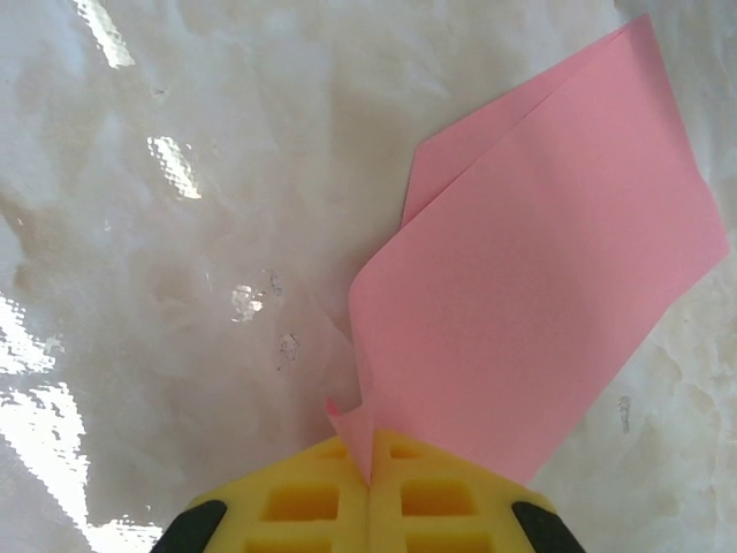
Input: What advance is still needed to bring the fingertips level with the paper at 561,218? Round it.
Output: 7 centimetres more.
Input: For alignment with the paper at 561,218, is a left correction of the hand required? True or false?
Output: False
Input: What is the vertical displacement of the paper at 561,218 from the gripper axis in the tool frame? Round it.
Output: Offset is 3 centimetres up.
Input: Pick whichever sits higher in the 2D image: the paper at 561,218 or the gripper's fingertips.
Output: In the 2D image, the paper at 561,218 appears higher than the gripper's fingertips.
